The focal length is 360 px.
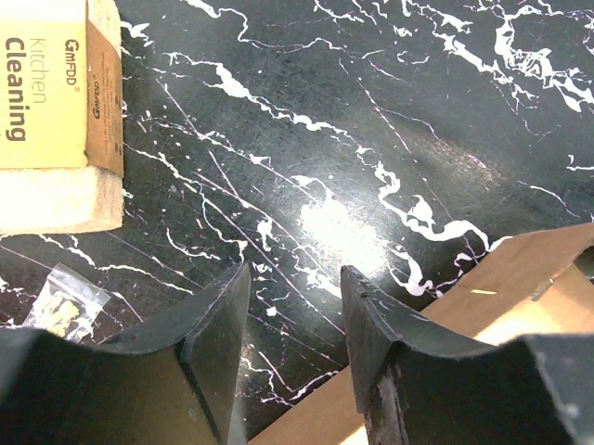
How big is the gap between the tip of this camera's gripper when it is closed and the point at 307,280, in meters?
0.099

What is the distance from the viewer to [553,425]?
0.096ft

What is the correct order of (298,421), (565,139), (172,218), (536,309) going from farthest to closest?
1. (565,139)
2. (172,218)
3. (298,421)
4. (536,309)

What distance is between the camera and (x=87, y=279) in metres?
0.234

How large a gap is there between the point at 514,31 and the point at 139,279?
31.5 cm

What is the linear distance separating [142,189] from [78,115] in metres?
0.063

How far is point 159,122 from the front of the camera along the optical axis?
238 millimetres

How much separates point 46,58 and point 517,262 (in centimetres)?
28.1

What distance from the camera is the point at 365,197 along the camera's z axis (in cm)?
24.9

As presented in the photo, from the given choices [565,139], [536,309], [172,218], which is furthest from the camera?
[565,139]

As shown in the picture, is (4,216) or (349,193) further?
(349,193)

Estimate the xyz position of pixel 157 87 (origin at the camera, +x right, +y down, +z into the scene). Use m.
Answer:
(-0.093, -0.092, 0.238)

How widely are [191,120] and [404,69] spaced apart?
15.0 centimetres

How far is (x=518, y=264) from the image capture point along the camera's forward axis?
0.679 feet

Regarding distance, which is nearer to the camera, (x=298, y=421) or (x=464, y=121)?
(x=298, y=421)

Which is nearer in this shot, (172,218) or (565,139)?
(172,218)

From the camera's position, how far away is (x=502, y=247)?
24.9 cm

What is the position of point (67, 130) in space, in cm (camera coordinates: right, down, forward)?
(-12.0, -5.0, 18.5)

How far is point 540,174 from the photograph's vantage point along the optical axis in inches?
10.21

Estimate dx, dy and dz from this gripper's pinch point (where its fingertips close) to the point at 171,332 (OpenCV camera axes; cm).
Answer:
(-2.6, 0.4, -7.0)

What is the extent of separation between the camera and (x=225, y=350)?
0.108 metres

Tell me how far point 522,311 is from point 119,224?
232 millimetres

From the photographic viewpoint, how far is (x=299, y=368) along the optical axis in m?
0.246

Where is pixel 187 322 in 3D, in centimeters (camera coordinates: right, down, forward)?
(-2.6, 2.3, 8.6)

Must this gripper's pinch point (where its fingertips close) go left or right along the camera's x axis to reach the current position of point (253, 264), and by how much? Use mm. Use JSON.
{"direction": "left", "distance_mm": 28}

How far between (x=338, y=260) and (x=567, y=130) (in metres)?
0.194

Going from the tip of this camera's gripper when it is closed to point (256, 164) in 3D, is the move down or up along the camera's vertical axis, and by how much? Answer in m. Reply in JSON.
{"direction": "up", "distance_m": 0.060}
